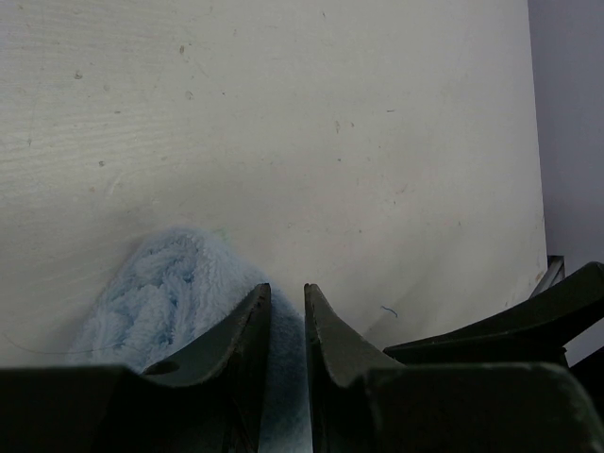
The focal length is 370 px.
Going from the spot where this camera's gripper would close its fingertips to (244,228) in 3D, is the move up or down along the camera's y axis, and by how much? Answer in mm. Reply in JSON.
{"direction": "up", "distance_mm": 25}

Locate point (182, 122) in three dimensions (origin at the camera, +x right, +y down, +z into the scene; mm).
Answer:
(-53, -45, 155)

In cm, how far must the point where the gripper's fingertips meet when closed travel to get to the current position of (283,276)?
4.6

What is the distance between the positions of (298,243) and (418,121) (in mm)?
161

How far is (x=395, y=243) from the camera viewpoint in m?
0.270

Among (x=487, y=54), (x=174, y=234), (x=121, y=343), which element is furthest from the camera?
(x=487, y=54)

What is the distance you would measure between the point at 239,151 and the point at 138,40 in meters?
0.060

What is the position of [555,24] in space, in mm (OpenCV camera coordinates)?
(365, -304, 537)

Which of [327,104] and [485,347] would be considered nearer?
[485,347]

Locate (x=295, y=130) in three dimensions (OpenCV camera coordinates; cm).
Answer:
(-0.7, -5.4, 20.0)

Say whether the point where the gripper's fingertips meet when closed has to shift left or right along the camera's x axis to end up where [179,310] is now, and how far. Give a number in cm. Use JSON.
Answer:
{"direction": "left", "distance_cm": 4.0}

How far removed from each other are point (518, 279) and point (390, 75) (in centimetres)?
35.0

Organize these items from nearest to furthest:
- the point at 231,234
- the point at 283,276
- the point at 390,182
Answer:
the point at 231,234 < the point at 283,276 < the point at 390,182

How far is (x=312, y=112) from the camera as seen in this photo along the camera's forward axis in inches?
8.25

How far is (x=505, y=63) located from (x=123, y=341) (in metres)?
0.497

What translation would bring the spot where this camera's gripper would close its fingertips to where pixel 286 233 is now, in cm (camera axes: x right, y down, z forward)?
(-0.3, -2.2, 4.7)

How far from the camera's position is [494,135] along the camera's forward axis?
0.415 m

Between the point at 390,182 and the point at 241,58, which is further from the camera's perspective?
the point at 390,182

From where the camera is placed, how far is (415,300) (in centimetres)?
29.0

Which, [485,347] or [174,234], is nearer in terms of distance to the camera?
[174,234]

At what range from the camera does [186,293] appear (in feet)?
0.459

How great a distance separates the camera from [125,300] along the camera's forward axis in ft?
0.440

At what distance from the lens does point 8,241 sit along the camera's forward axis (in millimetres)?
114

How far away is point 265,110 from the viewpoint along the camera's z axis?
0.186 metres

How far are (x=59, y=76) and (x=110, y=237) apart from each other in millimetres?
57

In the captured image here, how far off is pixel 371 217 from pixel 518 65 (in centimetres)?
38.6

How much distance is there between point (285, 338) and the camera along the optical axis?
140 mm
